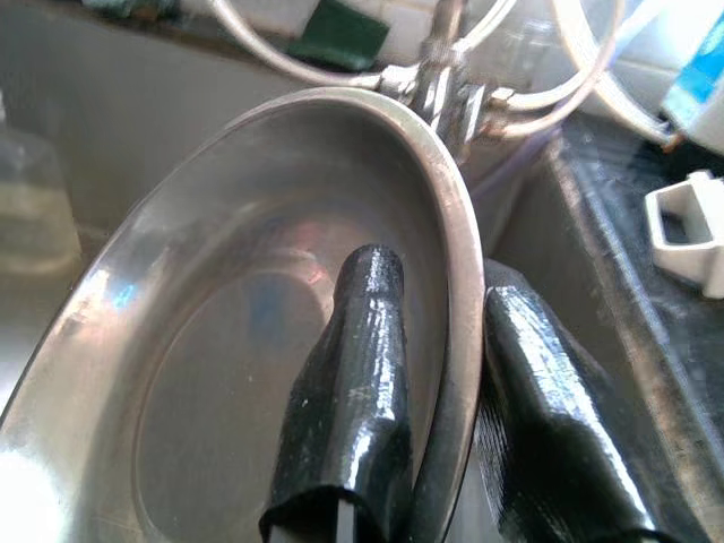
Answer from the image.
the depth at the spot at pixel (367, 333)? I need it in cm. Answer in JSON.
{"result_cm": 6.6}
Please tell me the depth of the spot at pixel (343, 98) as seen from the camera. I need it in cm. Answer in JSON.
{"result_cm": 13.7}
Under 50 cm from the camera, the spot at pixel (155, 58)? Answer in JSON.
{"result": true}
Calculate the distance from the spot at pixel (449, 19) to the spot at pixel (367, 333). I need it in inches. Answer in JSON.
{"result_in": 7.5}
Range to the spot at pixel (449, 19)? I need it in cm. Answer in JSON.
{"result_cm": 20.7}
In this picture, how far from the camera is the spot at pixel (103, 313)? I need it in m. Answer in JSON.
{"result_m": 0.199}
